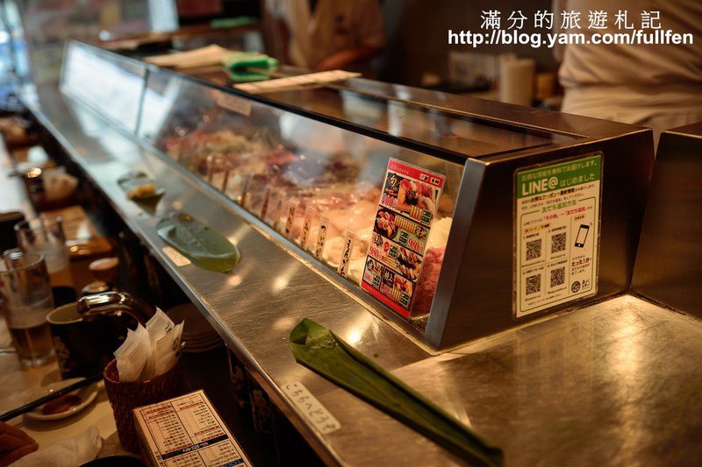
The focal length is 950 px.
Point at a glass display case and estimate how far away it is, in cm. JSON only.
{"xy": [404, 187], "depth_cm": 124.4}
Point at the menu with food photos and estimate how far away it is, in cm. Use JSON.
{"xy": [401, 234], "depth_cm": 123.6}
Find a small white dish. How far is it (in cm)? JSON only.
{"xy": [55, 386], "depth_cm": 147.6}
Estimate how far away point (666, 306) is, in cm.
123.0
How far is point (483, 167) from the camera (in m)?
1.105
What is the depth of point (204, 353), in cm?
152.3
